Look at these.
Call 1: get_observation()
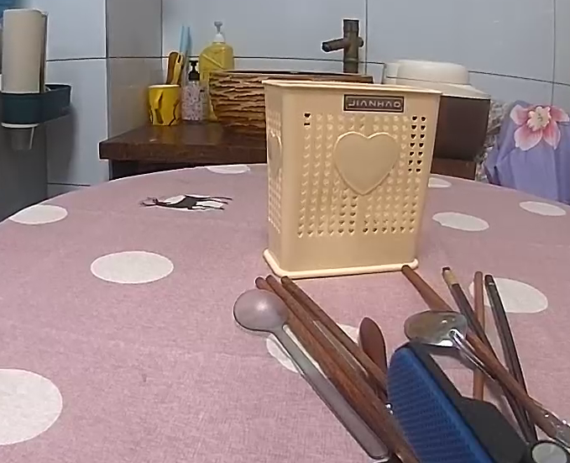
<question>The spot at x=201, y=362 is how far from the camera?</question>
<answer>Its depth is about 11.7 inches.</answer>
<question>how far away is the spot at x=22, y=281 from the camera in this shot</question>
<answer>14.8 inches from the camera.</answer>
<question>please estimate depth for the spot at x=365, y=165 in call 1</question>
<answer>Maybe 15.9 inches.</answer>
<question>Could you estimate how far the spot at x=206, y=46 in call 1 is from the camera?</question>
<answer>Roughly 55.0 inches from the viewpoint.</answer>
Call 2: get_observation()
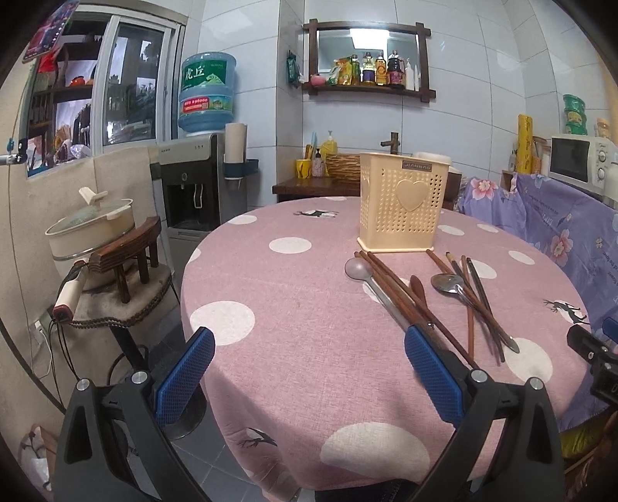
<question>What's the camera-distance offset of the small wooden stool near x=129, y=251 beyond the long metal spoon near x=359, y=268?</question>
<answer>3.0 inches.</answer>
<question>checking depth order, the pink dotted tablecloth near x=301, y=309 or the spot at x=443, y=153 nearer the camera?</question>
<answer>The pink dotted tablecloth near x=301, y=309 is closer.</answer>
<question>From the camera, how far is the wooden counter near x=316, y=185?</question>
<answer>I'd say 39.7 inches.</answer>
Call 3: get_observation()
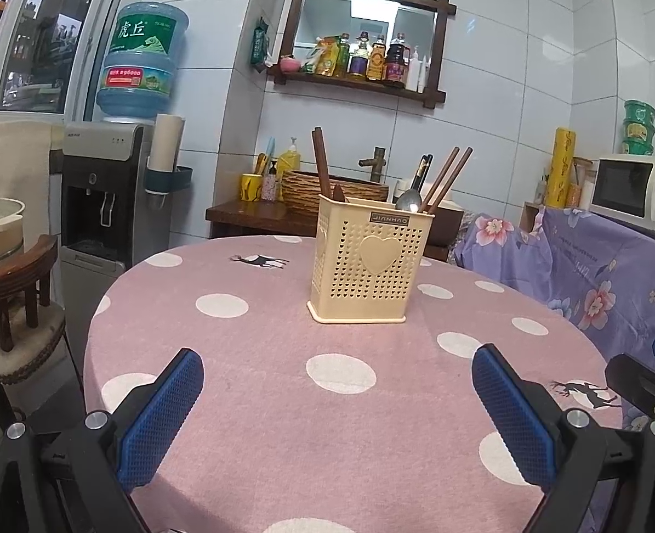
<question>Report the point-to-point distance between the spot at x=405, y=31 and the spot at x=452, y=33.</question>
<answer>My estimate is 8.7 inches.</answer>
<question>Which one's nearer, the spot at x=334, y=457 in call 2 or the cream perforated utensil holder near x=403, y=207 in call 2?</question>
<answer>The spot at x=334, y=457 in call 2, by the look of it.</answer>
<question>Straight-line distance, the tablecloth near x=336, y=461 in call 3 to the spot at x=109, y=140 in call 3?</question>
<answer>Straight line: 38.1 inches.</answer>
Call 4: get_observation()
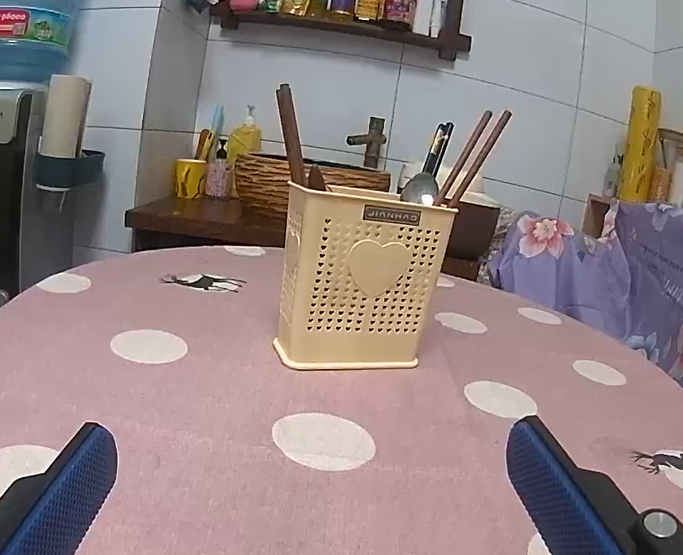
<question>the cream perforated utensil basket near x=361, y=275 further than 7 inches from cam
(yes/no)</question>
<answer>Yes.</answer>
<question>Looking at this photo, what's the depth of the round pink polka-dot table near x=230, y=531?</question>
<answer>That's 8.7 inches.</answer>
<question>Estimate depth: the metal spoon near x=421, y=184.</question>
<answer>The depth is 18.2 inches.</answer>
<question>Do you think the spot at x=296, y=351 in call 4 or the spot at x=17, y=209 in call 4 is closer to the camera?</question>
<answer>It's the spot at x=296, y=351 in call 4.</answer>
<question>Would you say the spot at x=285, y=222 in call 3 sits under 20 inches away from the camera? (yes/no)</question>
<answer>No.</answer>
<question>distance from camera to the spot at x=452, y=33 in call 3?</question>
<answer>It's roughly 46.6 inches from the lens.</answer>
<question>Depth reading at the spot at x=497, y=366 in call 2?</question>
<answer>5.9 inches from the camera.</answer>
